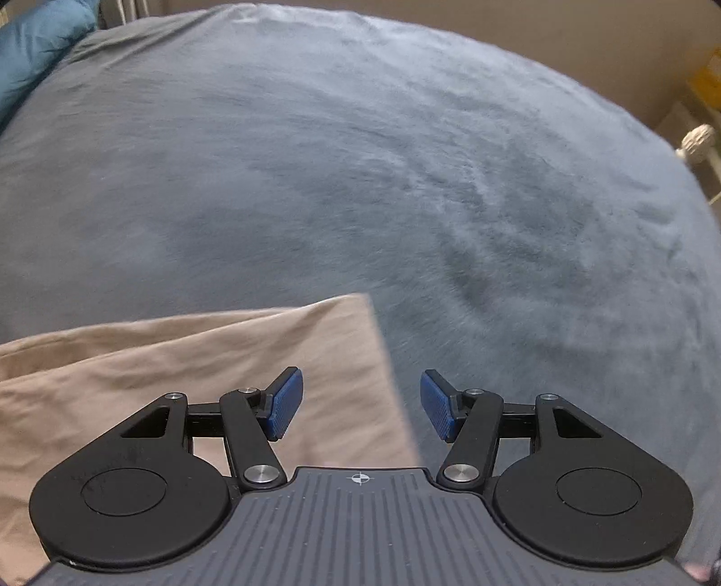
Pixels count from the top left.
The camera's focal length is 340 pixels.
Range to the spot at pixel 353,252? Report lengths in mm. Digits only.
229
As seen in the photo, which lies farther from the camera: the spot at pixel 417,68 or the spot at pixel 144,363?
spot at pixel 417,68
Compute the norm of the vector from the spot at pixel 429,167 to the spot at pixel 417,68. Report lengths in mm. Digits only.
182
